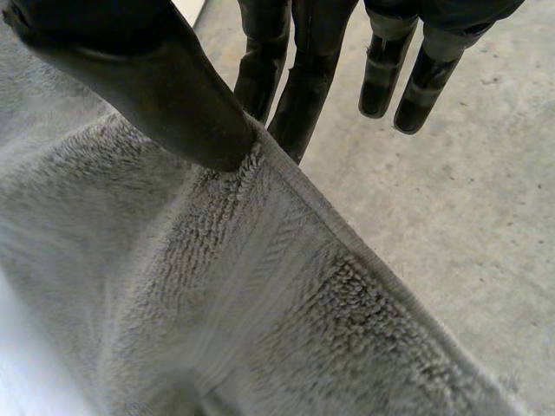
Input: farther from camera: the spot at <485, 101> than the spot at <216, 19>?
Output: No
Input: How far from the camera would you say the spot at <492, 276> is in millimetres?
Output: 592 mm
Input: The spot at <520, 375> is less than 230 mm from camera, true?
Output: No
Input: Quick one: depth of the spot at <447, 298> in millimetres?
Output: 626 mm
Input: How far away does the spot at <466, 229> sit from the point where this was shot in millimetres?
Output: 615 mm
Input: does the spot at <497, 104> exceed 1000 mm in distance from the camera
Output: No
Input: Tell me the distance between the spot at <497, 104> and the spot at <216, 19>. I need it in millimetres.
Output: 724 mm
